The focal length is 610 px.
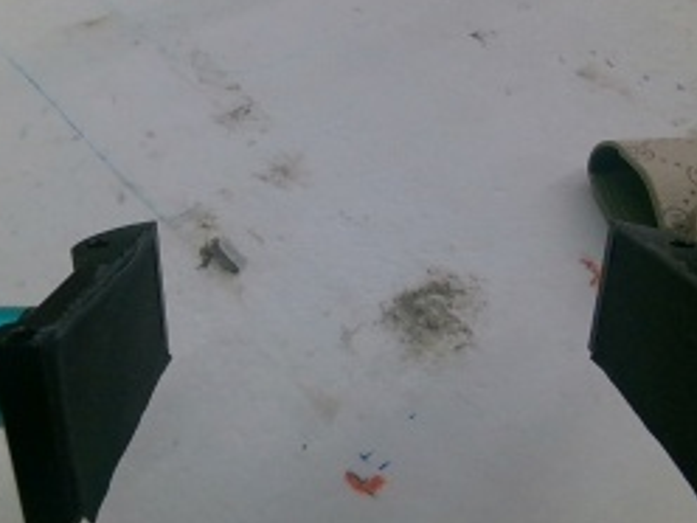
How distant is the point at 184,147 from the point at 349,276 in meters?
0.083

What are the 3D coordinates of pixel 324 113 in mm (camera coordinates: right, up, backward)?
(-10, 57, -236)

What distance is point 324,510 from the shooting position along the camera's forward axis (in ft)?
0.459

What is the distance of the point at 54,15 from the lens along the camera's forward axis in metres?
0.275

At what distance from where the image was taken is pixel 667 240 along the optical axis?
0.095 metres

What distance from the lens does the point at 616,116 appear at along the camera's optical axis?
24.4 cm

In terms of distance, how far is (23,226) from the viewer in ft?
0.623

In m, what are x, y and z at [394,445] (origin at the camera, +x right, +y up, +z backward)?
(0.011, -0.045, -0.151)

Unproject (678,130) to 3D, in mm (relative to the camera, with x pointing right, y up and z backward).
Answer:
(128, 51, -239)

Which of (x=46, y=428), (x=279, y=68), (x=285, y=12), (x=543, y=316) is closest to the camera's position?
(x=46, y=428)

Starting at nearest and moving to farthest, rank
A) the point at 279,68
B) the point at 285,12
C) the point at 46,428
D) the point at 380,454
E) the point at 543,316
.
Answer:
the point at 46,428 < the point at 380,454 < the point at 543,316 < the point at 279,68 < the point at 285,12

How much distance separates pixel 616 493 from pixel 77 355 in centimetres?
12.9

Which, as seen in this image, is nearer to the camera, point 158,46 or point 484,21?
point 158,46

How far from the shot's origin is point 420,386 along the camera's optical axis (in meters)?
0.162

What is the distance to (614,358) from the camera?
102mm

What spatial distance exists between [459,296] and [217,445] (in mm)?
81

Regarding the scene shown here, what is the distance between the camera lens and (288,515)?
0.139 metres

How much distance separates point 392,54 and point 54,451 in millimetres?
231

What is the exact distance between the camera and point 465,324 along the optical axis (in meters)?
0.175

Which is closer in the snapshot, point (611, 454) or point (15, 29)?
point (611, 454)

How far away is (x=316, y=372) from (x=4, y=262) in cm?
10.1

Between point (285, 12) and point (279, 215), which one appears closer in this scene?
point (279, 215)

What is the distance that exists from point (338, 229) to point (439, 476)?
8.3 centimetres
